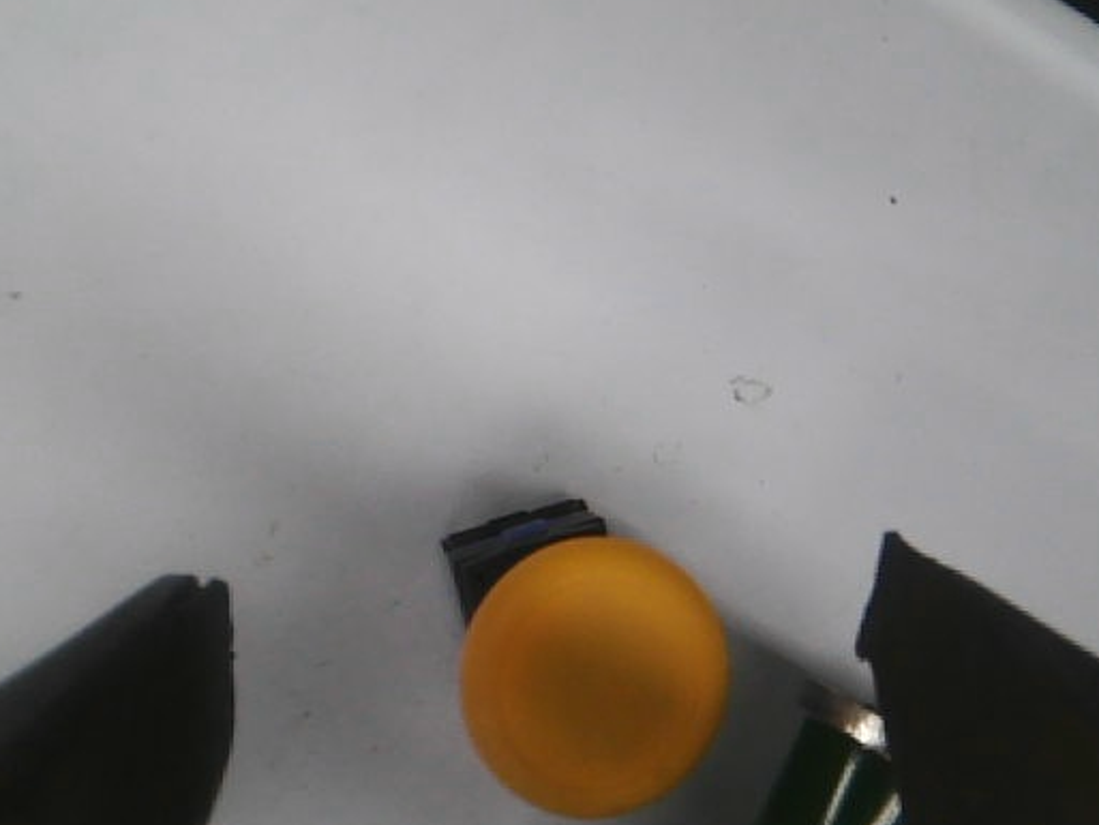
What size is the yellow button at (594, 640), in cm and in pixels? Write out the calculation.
True size ≈ 3.8 cm
Endpoints: (594, 538), (594, 815)
Size in the image = 815 − 538 = 277 px
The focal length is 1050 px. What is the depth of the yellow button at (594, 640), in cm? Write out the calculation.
Depth = focal length × true size / size in the image = 1050 × 3.8 / 277 = 14.4 cm
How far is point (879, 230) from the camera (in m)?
0.24
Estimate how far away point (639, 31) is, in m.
0.23
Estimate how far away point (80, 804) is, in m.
0.08
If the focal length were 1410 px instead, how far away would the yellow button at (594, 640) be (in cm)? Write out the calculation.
Depth = focal length × true size / size in the image = 1410 × 3.8 / 277 = 19.3 cm
